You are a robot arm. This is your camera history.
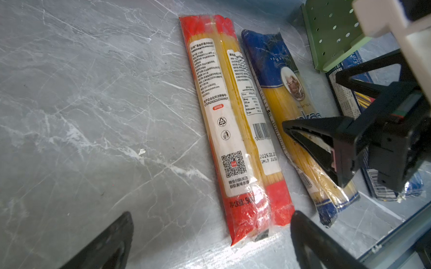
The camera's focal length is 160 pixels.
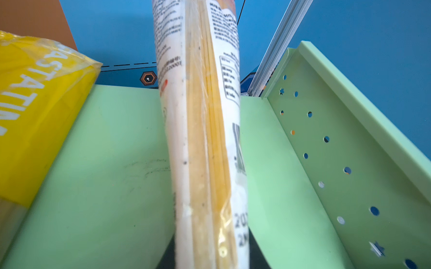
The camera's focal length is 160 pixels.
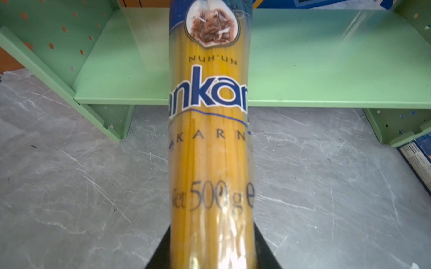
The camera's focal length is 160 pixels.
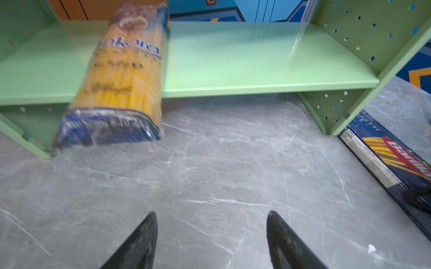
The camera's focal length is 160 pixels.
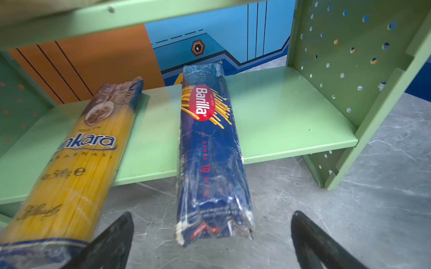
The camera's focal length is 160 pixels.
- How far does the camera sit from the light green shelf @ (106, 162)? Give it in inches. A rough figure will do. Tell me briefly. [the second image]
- 5 inches.
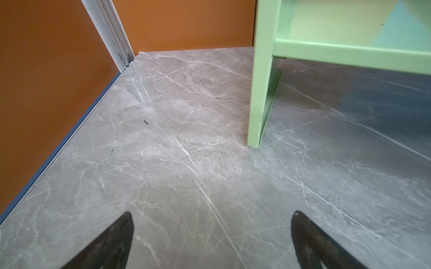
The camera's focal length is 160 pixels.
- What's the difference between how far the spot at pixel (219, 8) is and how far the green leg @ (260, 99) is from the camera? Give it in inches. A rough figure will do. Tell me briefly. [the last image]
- The gap is 8 inches.
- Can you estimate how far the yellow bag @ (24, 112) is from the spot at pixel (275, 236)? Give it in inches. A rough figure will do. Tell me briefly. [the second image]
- Looks like 8 inches.
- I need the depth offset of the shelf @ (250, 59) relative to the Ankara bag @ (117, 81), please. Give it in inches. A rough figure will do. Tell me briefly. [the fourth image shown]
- It's 4 inches farther away.
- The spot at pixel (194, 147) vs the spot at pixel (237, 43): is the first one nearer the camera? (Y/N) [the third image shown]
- Y
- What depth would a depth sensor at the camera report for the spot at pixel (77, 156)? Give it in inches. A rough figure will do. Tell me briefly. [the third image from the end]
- It's about 11 inches away.
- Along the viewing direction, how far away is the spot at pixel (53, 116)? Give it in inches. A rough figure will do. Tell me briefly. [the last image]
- It's roughly 11 inches from the lens.
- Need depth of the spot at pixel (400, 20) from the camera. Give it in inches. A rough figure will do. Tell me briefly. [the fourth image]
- 8 inches from the camera.
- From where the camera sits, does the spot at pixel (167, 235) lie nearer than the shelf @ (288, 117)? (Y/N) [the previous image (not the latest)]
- N
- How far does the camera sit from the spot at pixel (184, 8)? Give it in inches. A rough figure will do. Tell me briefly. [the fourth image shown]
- Close to 18 inches.
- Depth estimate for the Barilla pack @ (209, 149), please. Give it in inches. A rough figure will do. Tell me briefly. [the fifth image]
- Estimated at 6 inches.
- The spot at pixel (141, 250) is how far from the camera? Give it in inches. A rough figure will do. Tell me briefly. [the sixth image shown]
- 6 inches from the camera.
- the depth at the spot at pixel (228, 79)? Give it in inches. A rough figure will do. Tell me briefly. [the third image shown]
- About 3 inches from the camera.
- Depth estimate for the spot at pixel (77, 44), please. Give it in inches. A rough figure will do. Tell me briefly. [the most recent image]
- Around 12 inches.
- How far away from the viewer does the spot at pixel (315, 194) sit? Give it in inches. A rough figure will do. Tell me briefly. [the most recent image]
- 7 inches from the camera.
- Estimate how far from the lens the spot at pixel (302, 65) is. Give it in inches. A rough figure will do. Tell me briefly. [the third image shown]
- I'd estimate 9 inches.
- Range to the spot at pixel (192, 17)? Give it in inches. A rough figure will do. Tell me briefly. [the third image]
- I'd estimate 4 inches.
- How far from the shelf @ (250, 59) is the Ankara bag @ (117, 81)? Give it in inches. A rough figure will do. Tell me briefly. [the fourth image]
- Around 7 inches.
